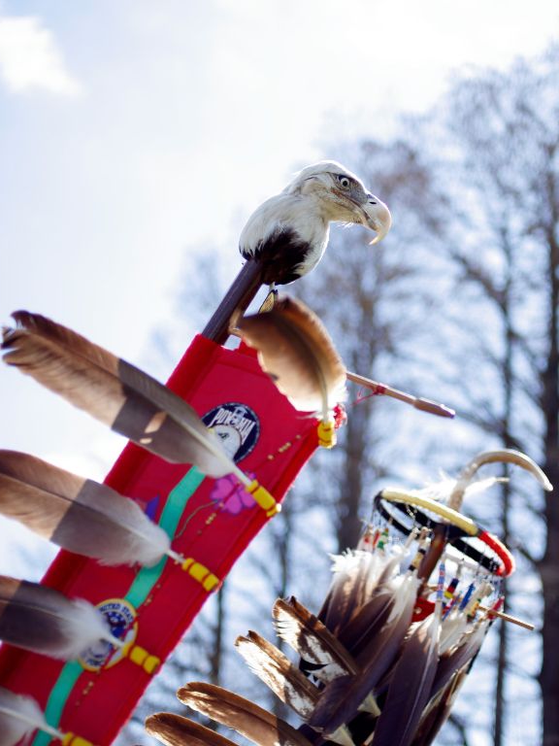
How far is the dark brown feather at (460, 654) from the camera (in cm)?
298.2
